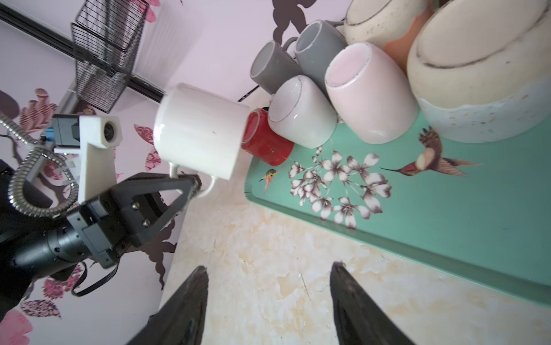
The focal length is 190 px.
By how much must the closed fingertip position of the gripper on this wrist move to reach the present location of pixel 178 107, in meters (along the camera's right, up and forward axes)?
(-0.088, 0.103, 0.091)

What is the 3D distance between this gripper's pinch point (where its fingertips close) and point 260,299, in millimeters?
288

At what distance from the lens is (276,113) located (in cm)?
31.9

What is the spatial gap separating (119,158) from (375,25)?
2.699 ft

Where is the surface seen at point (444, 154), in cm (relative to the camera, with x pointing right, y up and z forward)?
(18.8, 1.2, 20.5)

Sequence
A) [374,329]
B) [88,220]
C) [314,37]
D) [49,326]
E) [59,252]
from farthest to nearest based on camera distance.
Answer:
[49,326] > [314,37] > [59,252] > [88,220] > [374,329]

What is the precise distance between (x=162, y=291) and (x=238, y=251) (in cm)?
51.0

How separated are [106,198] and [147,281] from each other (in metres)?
0.667

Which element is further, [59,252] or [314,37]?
[314,37]

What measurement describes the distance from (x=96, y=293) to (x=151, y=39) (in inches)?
30.27

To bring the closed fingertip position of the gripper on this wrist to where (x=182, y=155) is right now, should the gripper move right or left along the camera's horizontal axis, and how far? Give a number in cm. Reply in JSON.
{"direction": "left", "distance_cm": 8.8}

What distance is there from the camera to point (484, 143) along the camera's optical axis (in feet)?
0.605

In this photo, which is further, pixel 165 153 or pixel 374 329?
pixel 165 153

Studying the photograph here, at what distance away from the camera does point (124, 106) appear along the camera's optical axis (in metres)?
0.723

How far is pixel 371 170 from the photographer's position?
260 millimetres

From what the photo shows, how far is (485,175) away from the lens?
6.99 inches

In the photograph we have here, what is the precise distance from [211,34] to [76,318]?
0.879 meters

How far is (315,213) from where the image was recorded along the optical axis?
30.4cm

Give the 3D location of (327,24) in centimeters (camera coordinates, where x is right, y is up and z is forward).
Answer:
(8.5, 19.0, 27.8)

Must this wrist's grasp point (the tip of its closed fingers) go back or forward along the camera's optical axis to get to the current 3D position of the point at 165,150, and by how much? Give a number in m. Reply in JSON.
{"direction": "forward", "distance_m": 0.100}

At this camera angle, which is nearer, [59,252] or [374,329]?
[374,329]

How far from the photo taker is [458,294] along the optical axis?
16.7 cm

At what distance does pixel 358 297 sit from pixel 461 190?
0.628 ft

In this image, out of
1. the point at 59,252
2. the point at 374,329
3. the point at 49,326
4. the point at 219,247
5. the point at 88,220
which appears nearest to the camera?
the point at 374,329

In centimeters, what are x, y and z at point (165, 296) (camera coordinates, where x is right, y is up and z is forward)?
(-34.4, -40.8, 64.5)

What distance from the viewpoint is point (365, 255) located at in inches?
9.15

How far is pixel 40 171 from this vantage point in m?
0.561
